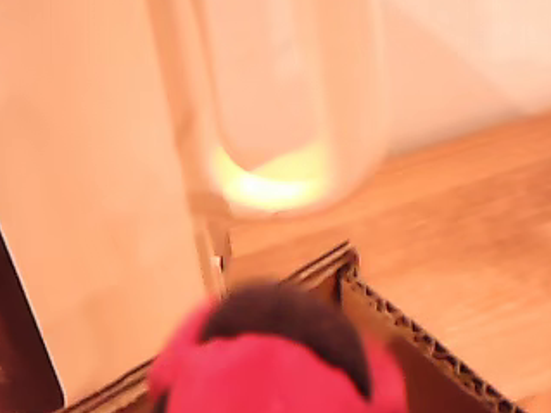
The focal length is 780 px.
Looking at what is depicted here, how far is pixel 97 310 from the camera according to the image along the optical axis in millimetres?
270

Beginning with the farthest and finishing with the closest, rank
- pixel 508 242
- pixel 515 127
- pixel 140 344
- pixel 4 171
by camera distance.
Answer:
pixel 515 127, pixel 508 242, pixel 140 344, pixel 4 171

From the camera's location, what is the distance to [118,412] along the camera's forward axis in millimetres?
172

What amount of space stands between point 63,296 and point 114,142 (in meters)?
0.057

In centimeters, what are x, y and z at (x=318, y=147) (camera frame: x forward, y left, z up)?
(27.8, -1.5, 2.1)

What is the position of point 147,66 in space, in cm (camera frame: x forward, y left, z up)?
(23.7, 3.8, 4.2)

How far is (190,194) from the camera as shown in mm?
280

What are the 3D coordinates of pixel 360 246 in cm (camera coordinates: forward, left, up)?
(44.1, -4.8, -2.3)

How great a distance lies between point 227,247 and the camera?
32.8 centimetres

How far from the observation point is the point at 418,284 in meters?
0.418

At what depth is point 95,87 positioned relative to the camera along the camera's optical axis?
0.736ft

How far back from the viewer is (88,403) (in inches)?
6.75

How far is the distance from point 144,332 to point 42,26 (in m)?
0.130

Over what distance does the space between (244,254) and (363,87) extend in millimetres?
201

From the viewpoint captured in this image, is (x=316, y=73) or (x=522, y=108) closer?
(x=316, y=73)

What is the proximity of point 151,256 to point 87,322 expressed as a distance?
3.2cm

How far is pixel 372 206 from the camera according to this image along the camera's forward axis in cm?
46.5

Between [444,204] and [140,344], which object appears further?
[444,204]

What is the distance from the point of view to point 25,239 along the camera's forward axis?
0.235 meters

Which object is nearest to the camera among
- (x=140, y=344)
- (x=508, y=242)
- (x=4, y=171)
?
(x=4, y=171)

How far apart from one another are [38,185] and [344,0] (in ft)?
0.343

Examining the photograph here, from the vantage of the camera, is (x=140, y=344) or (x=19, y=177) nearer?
(x=19, y=177)

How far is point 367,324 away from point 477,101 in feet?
1.109
